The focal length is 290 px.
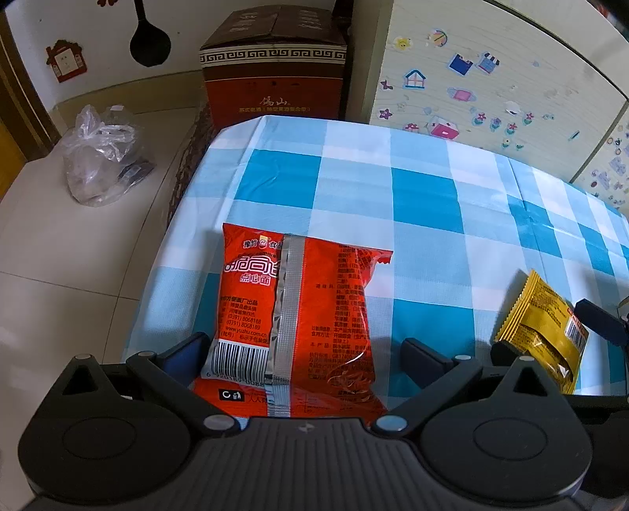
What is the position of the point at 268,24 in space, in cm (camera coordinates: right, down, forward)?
(-5.8, -37.4, 33.1)

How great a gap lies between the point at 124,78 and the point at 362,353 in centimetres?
93.4

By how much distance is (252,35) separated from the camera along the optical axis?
30.4 cm

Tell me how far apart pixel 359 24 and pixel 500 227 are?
292mm

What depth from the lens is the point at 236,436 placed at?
2.17 inches

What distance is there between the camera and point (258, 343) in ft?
0.404

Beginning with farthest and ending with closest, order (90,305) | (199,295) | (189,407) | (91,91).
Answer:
(91,91) > (90,305) > (199,295) > (189,407)

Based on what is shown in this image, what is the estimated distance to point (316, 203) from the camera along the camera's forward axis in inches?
7.58

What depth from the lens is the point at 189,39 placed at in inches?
20.46

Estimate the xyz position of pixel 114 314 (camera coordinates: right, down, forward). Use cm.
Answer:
(-33.6, 8.0, 43.1)

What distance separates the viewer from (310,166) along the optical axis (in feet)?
0.687

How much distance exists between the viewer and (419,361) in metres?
0.116

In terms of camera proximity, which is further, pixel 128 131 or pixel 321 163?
pixel 128 131

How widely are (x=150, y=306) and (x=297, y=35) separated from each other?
383 mm

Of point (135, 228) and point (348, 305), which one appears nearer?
point (348, 305)

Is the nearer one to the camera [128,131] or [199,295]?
[199,295]

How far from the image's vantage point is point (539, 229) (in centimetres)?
19.2

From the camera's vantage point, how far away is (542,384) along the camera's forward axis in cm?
6.2

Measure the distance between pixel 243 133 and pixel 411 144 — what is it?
144 mm

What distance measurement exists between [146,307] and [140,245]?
0.406 m

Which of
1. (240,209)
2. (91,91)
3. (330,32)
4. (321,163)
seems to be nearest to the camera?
(240,209)

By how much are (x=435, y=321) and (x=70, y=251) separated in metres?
0.668

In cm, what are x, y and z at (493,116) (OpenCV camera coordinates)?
(17.0, -13.8, 19.9)
